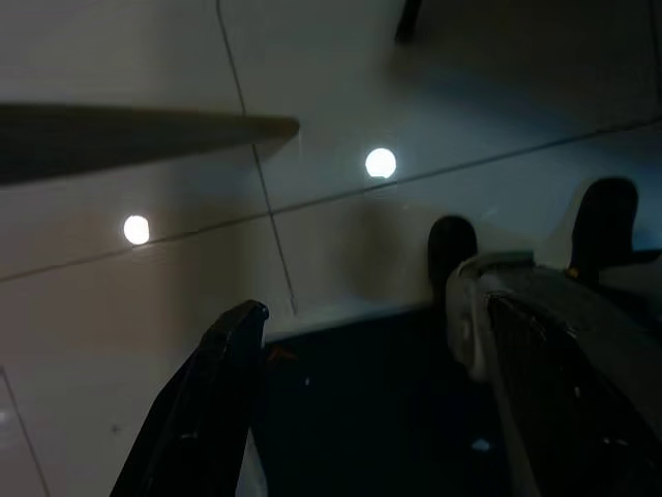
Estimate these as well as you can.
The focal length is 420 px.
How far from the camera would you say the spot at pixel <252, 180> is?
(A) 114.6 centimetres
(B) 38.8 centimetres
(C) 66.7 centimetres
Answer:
C
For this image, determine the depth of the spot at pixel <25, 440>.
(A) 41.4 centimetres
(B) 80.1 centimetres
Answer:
B
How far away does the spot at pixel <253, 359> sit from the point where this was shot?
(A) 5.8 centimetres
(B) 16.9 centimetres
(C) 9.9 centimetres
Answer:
C
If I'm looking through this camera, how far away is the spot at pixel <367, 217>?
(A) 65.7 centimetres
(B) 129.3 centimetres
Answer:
A
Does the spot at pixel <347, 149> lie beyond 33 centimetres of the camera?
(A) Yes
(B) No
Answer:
A
